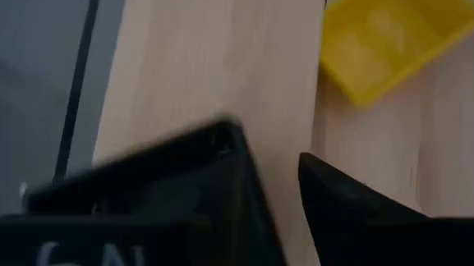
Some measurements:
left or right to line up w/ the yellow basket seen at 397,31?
Right
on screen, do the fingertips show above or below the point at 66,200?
Above
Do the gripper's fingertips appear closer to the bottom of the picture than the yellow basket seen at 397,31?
Yes
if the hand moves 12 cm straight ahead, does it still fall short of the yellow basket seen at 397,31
Yes
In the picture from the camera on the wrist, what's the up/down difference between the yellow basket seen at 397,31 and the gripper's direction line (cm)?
4.8 cm up
